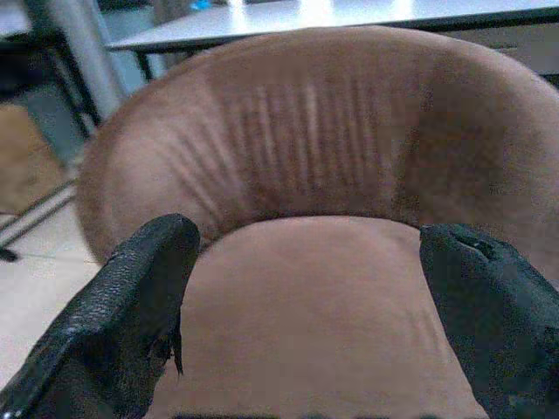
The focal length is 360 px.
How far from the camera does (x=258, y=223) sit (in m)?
0.783

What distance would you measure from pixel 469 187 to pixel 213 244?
0.492 metres

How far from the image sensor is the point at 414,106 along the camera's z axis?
25.37 inches

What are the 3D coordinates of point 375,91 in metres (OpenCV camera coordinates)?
(0.173, -0.223, 0.672)

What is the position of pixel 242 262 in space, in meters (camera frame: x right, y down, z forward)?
(-0.077, 0.100, 0.675)

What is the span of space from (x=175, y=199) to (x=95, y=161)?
0.155m

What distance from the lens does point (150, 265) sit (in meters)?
0.074

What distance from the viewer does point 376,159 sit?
69.7cm

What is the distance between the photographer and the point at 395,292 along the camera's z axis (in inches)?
22.08

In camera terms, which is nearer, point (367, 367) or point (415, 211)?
point (367, 367)

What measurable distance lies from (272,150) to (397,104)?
0.841 feet

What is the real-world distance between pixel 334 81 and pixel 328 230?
29.2 centimetres

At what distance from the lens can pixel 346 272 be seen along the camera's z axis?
60.9 centimetres

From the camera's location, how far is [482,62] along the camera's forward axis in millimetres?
592

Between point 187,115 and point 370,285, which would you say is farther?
point 187,115

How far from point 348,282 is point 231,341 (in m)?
0.209

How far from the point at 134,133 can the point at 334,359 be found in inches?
20.83

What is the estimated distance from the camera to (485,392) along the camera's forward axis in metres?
0.077

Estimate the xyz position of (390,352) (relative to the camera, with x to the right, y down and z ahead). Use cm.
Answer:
(14.6, 19.4, 48.3)

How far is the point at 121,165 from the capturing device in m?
0.649

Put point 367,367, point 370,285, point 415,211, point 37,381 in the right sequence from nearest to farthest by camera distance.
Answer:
point 37,381 < point 367,367 < point 370,285 < point 415,211

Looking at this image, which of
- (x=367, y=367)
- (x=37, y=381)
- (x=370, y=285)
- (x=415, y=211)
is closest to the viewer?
(x=37, y=381)

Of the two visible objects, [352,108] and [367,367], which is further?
[352,108]
